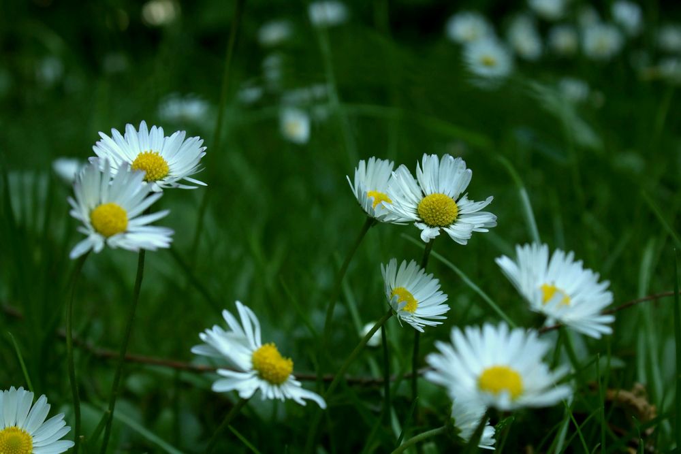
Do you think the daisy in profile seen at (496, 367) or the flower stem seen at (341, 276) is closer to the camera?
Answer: That would be the daisy in profile.
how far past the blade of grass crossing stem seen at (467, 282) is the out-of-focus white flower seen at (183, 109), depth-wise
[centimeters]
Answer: About 23.9 centimetres further away.
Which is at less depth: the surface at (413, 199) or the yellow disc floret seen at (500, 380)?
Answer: The closer one is the yellow disc floret seen at (500, 380).
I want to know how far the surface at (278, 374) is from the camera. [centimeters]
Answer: Estimated at 19.4 centimetres.
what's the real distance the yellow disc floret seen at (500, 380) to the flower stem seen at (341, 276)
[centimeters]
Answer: approx 5.4 centimetres
